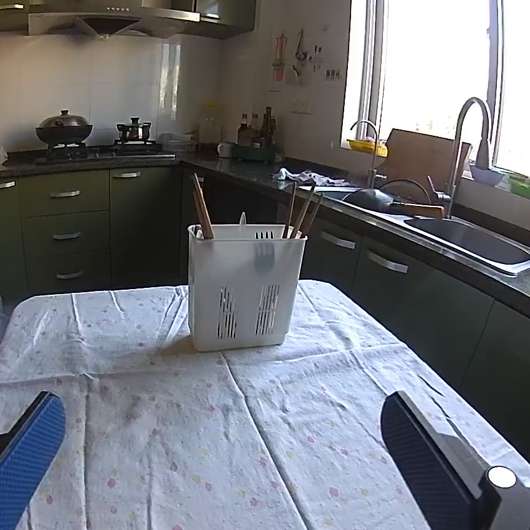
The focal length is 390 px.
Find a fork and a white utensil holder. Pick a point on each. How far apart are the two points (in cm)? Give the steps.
Fork: pixel (265, 253), depth ≈ 46.4 cm
White utensil holder: pixel (246, 287), depth ≈ 47.9 cm
Difference across the image ≈ 4.7 cm
Depth difference = 47.9 − 46.4 = 1.5 cm
Straight-line distance = √(difference across the image² + depth difference²) = √(4.7² + 1.5²) = 4.9 cm
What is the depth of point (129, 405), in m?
0.40
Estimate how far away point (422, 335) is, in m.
0.82
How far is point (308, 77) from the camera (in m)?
1.77
